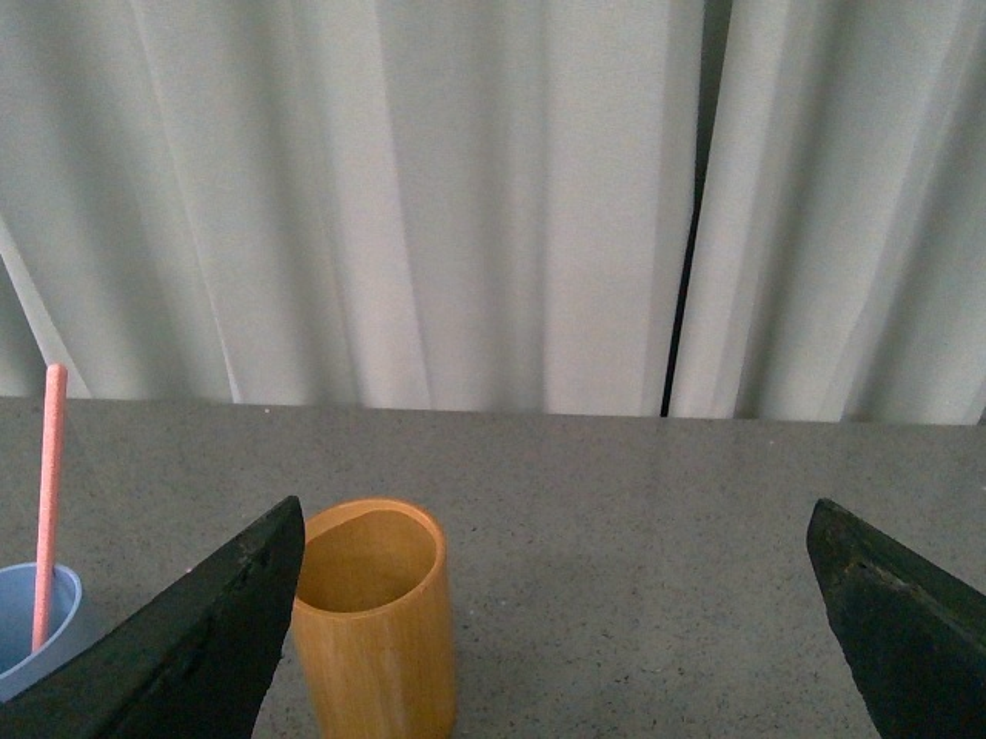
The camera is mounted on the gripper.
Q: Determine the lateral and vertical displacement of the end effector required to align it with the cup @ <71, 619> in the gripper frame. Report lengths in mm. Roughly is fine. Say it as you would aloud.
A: Two hundred sixteen millimetres left, then one hundred eighty-two millimetres down.
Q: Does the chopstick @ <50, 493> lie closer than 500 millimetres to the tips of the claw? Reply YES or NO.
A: YES.
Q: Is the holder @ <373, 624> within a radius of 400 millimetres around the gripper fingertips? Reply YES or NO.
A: YES.
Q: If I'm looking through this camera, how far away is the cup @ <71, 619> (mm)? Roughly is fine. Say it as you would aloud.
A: Two hundred ninety-eight millimetres.
